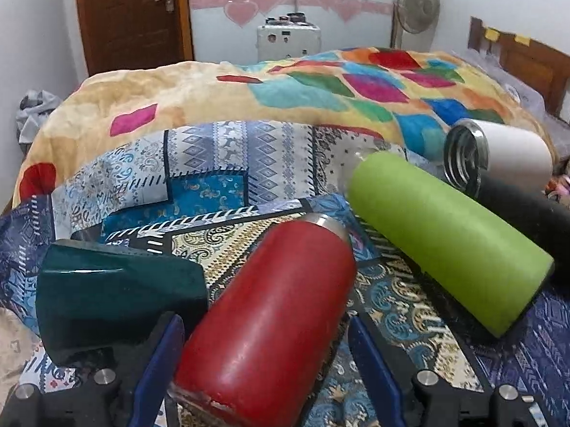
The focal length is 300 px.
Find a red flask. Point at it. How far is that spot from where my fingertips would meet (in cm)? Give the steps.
Where the fingertips would meet: pixel (267, 319), depth ≈ 13.1 cm
Red flask: pixel (252, 361), depth ≈ 10.2 cm
Forward = object depth - fingertip depth = 10.2 - 13.1 = -2.9 cm
Right of the fingertips ≈ -0.6 cm
Down from the fingertips ≈ 0.9 cm
Distance = sqrt(forward^2 + right^2 + down^2) = sqrt((-2.9)^2 + (-0.6)^2 + 0.9^2) = 3.1 cm
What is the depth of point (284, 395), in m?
0.102
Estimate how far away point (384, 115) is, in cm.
53.1
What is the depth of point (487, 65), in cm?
86.6
